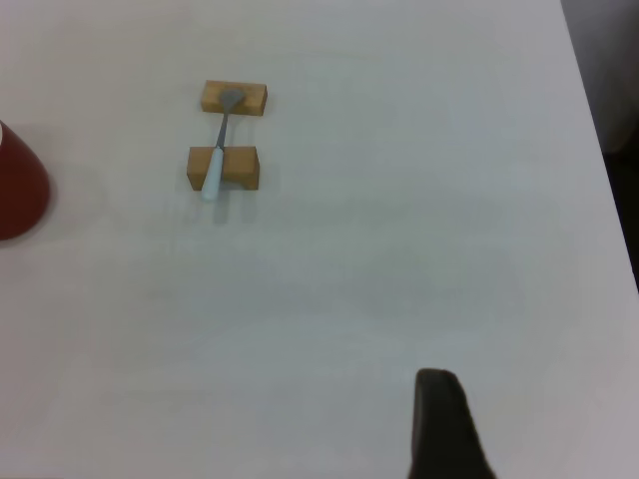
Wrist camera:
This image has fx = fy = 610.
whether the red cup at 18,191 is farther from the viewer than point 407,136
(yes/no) No
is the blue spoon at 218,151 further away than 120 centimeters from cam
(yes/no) No
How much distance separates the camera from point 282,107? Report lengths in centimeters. Close to 63.8 centimeters.
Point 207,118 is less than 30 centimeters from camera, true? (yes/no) No
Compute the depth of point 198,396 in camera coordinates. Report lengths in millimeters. It's roughly 495 millimeters from the lens.
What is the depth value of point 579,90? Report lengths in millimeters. 640 millimeters or so.
